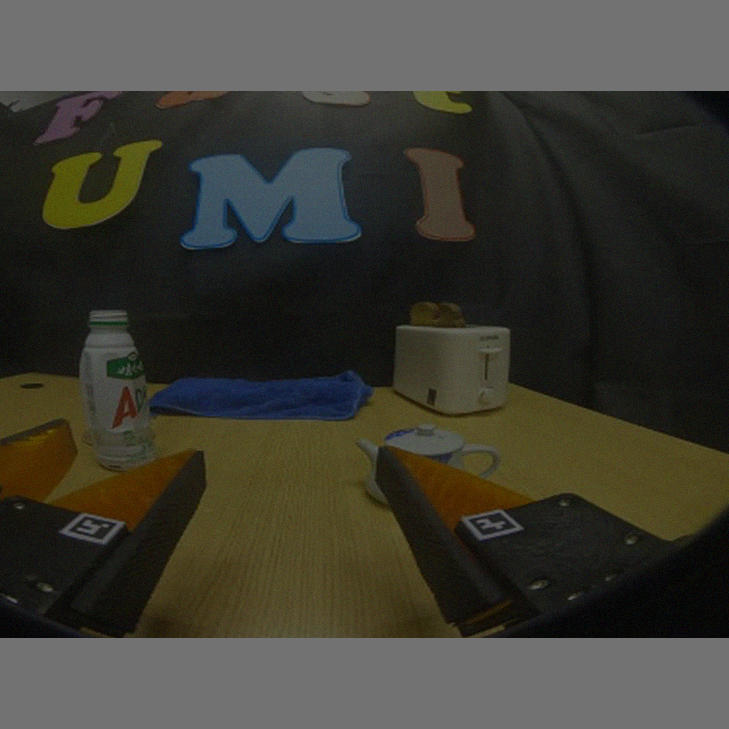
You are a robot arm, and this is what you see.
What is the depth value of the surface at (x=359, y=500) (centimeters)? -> 26.6 cm.
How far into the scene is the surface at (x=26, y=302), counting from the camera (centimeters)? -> 50.4 cm.
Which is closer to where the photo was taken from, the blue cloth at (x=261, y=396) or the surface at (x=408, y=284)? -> The blue cloth at (x=261, y=396).
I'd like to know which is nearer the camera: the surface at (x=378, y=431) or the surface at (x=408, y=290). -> The surface at (x=378, y=431).
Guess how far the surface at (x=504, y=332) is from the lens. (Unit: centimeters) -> 49.7 cm.
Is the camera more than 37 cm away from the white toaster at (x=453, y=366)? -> Yep.
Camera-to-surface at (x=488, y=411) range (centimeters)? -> 53.2 cm.
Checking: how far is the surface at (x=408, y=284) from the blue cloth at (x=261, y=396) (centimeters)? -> 39.8 cm.
